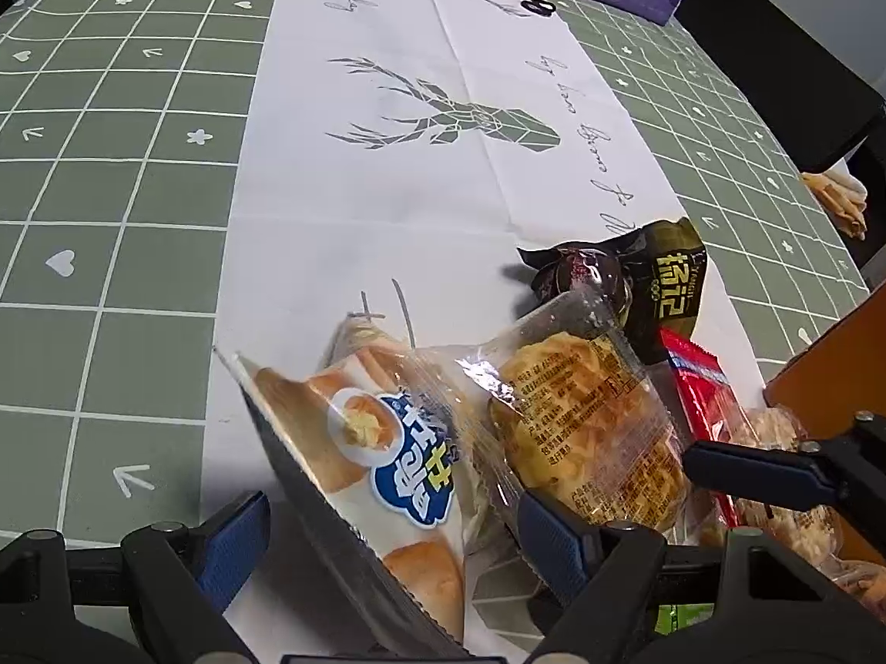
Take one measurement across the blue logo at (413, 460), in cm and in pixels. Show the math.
Physical span ≈ 2.8 cm
Edges: (407, 517), (419, 409)
Span in the image = √((419 - 407)² + (517 - 409)²) = 109 px
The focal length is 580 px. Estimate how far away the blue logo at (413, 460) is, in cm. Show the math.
Depth = focal length × physical span / span in the image = 580 × 2.8 / 109 = 14.9 cm
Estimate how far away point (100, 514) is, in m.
0.168
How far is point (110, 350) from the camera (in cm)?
20.1
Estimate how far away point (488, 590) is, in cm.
18.7
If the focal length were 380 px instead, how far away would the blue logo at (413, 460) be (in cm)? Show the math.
Depth = focal length × physical span / span in the image = 380 × 2.8 / 109 = 9.8 cm
